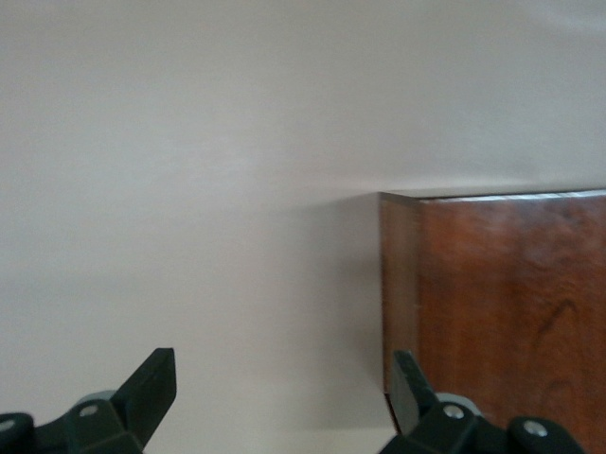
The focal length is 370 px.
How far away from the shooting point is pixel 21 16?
0.558 meters

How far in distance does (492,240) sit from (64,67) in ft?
2.149

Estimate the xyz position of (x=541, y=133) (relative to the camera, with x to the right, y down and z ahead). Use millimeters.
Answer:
(366, -151, 565)

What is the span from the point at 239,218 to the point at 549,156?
1.640 ft

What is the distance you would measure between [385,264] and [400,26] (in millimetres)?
360

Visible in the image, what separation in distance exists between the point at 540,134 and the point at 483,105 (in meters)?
0.101

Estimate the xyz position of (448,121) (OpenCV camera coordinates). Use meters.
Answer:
(0.220, -0.170, 0.566)

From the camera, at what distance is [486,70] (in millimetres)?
554

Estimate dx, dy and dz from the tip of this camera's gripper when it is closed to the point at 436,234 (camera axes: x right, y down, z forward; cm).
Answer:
(14.3, -5.9, 21.1)

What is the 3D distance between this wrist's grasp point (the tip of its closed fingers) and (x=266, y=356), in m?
0.486

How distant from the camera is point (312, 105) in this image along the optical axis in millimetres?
567

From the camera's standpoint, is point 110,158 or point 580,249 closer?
point 580,249

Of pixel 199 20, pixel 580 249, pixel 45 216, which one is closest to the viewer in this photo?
pixel 580 249

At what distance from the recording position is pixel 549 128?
564 millimetres

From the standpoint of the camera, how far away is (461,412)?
101 millimetres

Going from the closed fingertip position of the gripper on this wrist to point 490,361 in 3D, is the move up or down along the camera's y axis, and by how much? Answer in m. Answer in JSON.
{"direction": "down", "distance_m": 0.079}

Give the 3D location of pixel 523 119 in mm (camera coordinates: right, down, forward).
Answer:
(336, -173, 563)

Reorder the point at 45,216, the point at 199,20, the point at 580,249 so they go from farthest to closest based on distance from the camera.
the point at 45,216 → the point at 199,20 → the point at 580,249

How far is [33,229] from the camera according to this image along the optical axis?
60.2cm

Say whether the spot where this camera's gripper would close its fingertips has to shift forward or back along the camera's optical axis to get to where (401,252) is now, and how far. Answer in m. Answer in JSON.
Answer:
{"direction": "forward", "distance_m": 0.280}

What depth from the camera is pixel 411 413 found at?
121 millimetres

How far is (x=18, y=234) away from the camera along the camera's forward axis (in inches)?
23.75

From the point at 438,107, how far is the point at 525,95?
13.3 cm

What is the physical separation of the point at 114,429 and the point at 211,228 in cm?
51.2

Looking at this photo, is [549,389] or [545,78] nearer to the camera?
[549,389]

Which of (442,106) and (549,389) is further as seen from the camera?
(442,106)

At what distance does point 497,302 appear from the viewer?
38.3 cm
